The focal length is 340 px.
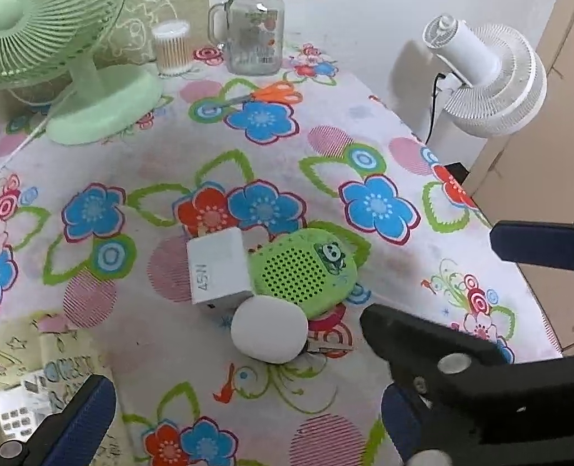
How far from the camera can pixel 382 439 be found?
0.708 ft

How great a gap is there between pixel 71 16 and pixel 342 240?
0.319m

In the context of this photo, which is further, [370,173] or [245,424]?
[370,173]

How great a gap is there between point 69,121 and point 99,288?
250mm

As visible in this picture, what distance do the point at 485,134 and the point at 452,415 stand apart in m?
0.751

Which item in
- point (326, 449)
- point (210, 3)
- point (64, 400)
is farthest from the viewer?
point (210, 3)

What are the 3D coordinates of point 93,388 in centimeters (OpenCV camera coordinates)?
(-6.1, 4.8, 8.7)

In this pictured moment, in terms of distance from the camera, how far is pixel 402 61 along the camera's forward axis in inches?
29.28

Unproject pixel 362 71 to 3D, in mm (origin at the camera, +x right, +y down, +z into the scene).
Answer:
(182, -380, 726)

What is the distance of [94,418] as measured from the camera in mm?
81

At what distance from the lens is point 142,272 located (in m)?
0.274

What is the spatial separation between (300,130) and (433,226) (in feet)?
0.597

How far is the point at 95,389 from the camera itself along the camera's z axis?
3.44 inches

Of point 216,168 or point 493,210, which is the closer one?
point 216,168

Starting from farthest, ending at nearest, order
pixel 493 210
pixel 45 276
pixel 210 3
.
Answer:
pixel 493 210 > pixel 210 3 > pixel 45 276

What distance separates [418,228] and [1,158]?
1.775 ft

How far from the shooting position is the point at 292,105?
0.418m

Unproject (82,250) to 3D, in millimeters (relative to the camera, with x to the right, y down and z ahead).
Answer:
(-192, 11, 282)

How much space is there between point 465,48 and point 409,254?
504 mm

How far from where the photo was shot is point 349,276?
280mm

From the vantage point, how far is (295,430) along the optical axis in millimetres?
216

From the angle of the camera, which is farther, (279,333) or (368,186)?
(368,186)

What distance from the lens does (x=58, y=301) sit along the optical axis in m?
0.251
